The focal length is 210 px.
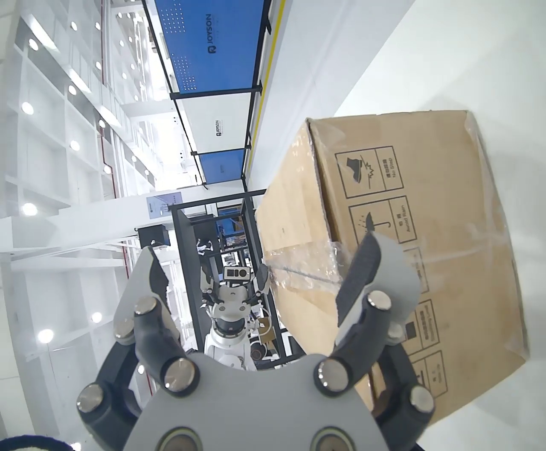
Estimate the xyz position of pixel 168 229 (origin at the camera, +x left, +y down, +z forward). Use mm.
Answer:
(1973, 69, 4000)

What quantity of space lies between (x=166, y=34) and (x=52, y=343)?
4.036m

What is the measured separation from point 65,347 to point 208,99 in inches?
157.92

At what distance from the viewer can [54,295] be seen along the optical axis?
2884 millimetres

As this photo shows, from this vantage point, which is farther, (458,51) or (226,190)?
(226,190)

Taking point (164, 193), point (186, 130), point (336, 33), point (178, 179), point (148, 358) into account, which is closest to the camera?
point (148, 358)

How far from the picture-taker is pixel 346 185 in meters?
0.137

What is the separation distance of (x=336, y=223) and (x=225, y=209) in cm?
347.8

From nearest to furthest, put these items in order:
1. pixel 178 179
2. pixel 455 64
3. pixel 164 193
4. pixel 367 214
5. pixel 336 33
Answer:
pixel 367 214 → pixel 455 64 → pixel 336 33 → pixel 164 193 → pixel 178 179

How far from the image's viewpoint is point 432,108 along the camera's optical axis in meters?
0.203

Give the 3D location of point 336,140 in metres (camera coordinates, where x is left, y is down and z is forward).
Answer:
(-0.046, -0.059, 0.139)

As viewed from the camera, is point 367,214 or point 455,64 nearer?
point 367,214

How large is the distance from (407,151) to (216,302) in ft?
1.159

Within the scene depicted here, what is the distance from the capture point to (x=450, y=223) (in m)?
0.151

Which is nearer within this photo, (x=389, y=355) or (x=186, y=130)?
(x=389, y=355)

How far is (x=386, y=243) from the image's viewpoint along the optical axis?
0.280ft

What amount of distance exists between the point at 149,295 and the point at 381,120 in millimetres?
183

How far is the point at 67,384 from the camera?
270.2cm

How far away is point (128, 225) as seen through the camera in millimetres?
3516

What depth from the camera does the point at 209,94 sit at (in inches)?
85.05

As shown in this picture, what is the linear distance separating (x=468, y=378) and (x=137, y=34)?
24.070 feet

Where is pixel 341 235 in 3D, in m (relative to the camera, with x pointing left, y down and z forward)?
(-0.047, 0.006, 0.135)

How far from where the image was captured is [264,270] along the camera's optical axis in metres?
0.386
